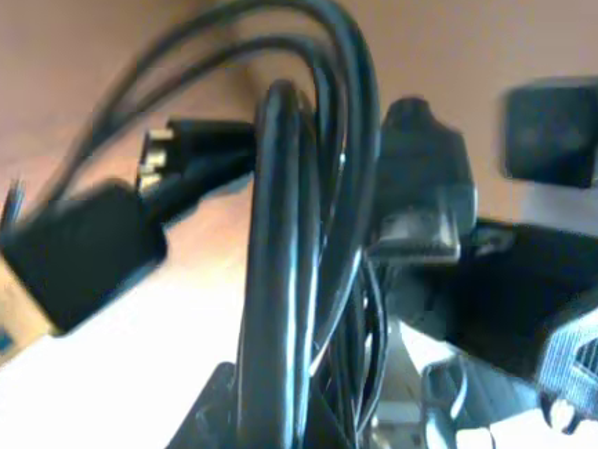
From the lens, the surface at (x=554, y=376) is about 136 mm away.
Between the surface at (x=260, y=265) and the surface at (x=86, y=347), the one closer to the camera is the surface at (x=260, y=265).
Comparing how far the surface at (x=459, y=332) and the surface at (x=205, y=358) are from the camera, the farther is the surface at (x=205, y=358).
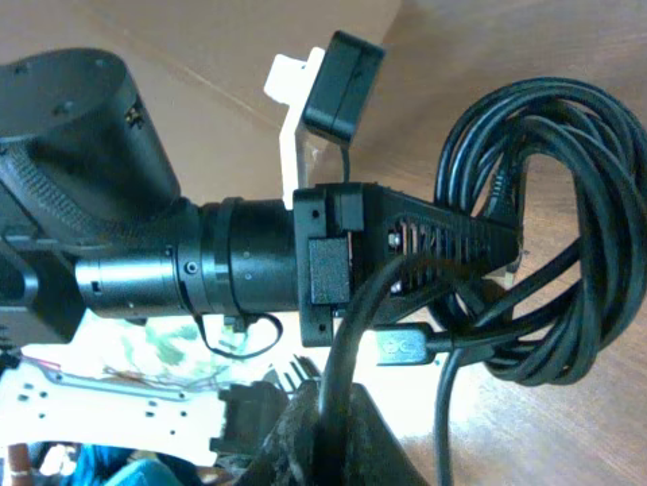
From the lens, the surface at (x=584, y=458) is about 308 mm away.
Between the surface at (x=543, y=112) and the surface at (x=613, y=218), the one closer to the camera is the surface at (x=613, y=218).
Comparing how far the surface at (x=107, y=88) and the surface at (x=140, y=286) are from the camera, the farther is the surface at (x=140, y=286).
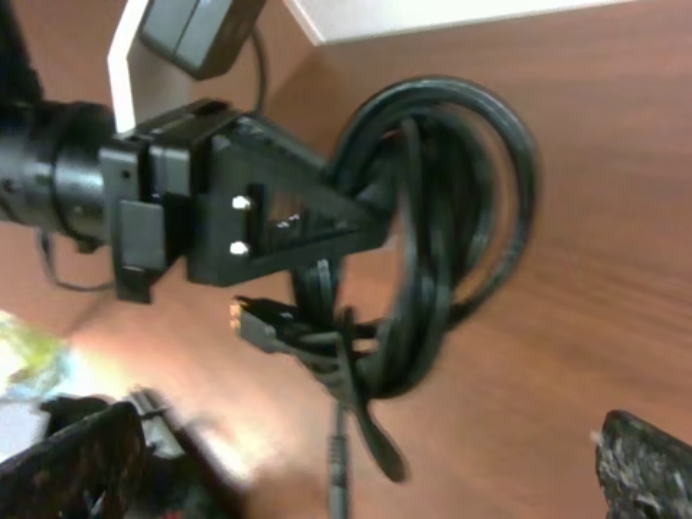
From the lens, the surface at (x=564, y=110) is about 515 mm away.
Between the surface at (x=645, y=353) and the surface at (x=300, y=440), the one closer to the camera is the surface at (x=645, y=353).
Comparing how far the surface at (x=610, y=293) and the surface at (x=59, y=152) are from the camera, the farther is the surface at (x=610, y=293).
